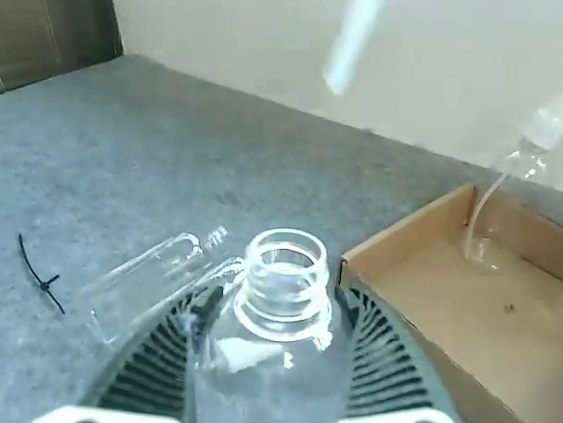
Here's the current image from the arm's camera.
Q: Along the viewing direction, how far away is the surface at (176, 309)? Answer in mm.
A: 105 mm
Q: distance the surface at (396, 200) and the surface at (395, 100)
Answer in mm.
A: 134 mm
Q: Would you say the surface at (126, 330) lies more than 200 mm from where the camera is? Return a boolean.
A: true
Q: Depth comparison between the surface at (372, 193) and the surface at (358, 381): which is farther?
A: the surface at (372, 193)
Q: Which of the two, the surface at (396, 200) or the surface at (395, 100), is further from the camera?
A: the surface at (395, 100)
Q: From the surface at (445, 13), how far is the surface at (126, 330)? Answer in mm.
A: 383 mm
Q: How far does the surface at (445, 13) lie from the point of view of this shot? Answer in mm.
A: 387 mm
